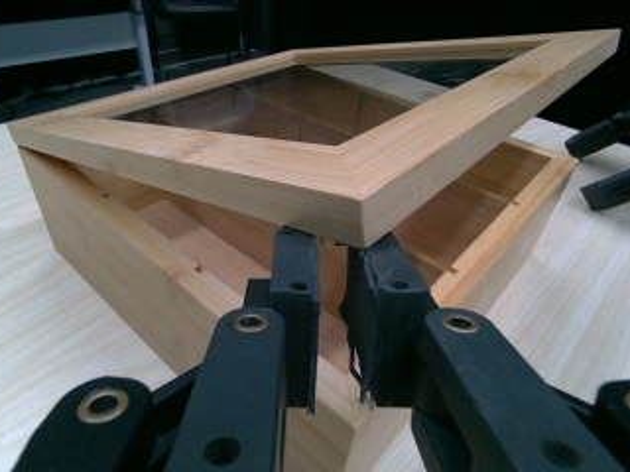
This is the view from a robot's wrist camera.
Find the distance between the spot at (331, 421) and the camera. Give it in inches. 4.2
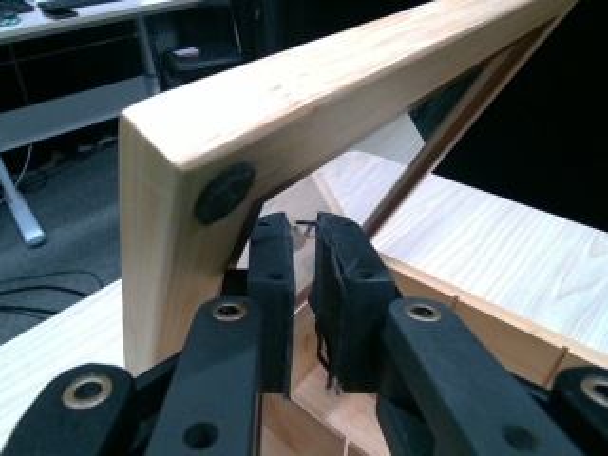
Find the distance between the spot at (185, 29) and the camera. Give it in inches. 86.8
